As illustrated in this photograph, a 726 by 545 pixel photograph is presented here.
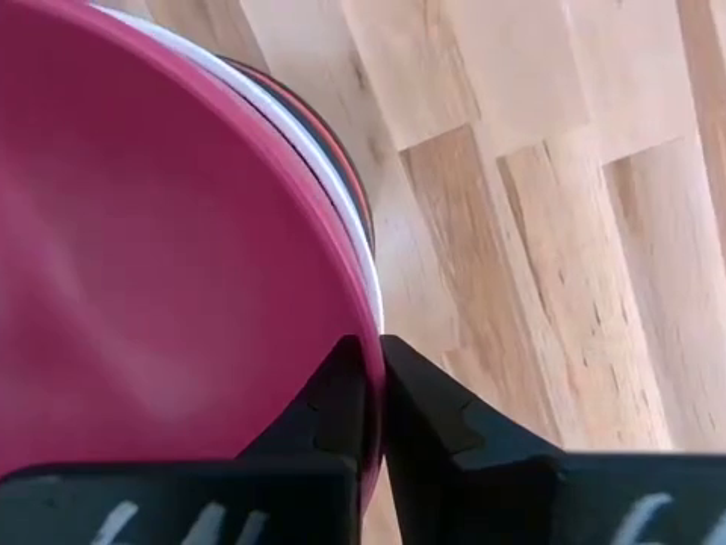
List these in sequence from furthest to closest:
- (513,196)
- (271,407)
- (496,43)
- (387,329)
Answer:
(387,329)
(513,196)
(496,43)
(271,407)

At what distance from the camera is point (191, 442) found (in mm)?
128

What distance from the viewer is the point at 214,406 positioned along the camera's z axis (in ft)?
0.42

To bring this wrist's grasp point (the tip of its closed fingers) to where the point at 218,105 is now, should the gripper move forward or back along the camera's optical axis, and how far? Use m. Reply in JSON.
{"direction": "back", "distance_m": 0.041}

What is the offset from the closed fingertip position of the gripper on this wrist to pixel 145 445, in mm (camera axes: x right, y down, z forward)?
(-61, 28, 18)

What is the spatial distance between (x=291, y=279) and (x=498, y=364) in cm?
21.4

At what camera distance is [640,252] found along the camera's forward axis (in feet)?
0.86

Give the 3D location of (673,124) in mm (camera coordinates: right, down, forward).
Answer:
(146, -70, 241)

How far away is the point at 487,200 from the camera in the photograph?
258 mm

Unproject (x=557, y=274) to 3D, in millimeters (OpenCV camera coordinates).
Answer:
(103, 1, 270)

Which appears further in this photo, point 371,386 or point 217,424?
point 217,424

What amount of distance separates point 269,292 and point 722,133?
0.24 metres

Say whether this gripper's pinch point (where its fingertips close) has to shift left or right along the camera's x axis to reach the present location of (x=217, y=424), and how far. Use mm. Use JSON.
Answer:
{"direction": "left", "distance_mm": 41}

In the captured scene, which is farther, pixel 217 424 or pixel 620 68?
pixel 620 68

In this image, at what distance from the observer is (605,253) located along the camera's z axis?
10.42 inches

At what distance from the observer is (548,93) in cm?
23.9

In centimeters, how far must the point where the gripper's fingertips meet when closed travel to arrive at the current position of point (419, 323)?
17.9

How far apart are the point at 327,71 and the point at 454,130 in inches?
2.72

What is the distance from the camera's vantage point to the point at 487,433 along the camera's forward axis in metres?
0.07

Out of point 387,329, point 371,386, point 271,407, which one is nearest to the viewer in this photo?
point 371,386

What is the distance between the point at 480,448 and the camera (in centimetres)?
6.1

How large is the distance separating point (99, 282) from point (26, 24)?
0.200 ft

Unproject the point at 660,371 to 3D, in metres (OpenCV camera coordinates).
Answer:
(0.167, 0.056, 0.287)

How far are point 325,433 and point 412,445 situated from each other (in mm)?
18

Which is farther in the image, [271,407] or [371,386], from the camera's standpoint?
[271,407]

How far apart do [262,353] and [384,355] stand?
0.04 meters

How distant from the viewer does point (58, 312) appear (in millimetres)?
123
